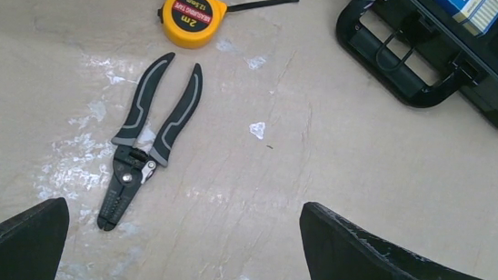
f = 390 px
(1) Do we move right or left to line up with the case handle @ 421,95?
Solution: right
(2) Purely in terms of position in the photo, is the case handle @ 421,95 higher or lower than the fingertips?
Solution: higher
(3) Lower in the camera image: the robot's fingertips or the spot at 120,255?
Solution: the spot at 120,255
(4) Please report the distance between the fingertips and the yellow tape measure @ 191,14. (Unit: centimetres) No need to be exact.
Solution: 27cm
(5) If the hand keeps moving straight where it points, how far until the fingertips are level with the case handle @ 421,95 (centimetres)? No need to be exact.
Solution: 22cm
